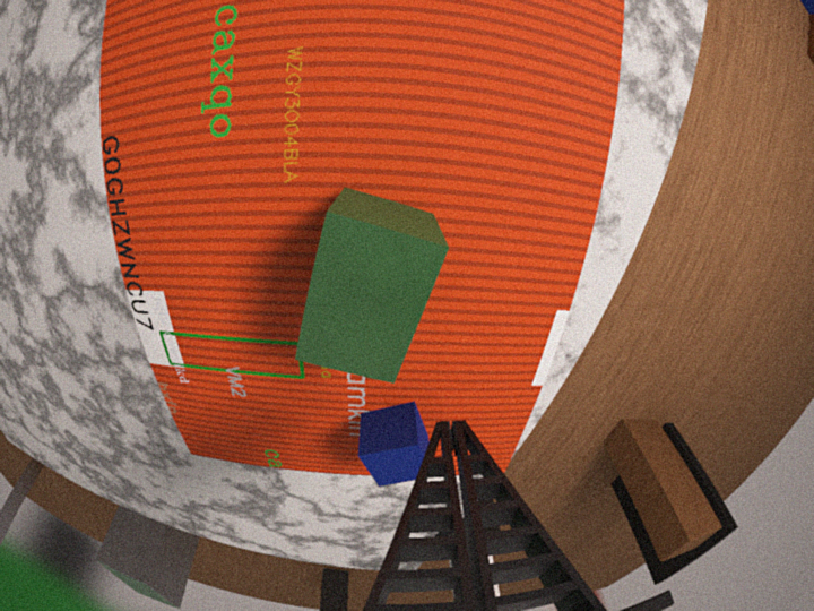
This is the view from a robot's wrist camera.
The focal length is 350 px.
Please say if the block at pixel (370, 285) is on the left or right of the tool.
Should be left.
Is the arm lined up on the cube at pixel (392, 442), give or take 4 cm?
No.
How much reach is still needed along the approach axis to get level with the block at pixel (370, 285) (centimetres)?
About 3.7 cm along the axis.
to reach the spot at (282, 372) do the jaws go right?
No.
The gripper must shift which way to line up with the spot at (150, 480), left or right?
My answer: left.
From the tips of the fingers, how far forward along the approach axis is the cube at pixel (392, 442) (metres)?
Looks like 0.052 m.
